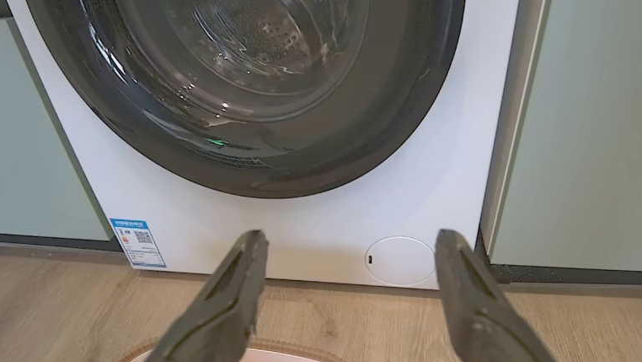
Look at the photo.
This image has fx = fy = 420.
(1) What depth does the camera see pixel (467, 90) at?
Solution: 486 mm
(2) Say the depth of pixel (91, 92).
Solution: 546 mm
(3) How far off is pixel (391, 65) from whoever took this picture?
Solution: 451 mm
